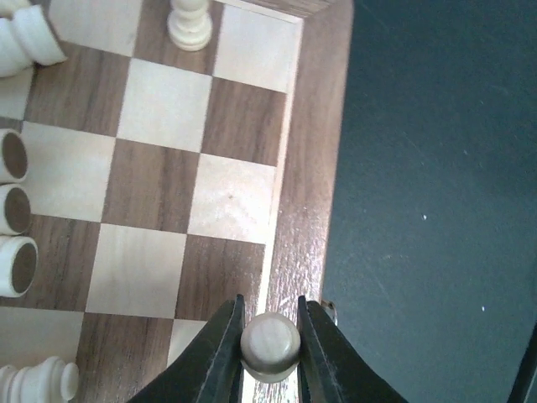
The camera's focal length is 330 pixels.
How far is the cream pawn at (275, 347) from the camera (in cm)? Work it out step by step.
Real size ~ 1.3 cm
Edge pixels: (240, 344), (300, 350)
Size in pixels = sqrt((300 - 240)**2 + (350 - 344)**2) = 60 px
Distance from the camera = focal length * real size / size in pixels = 330 * 1.3 / 60 = 7.2 cm
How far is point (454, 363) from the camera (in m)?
0.171
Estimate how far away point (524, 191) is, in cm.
19.0
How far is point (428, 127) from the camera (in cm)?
17.7
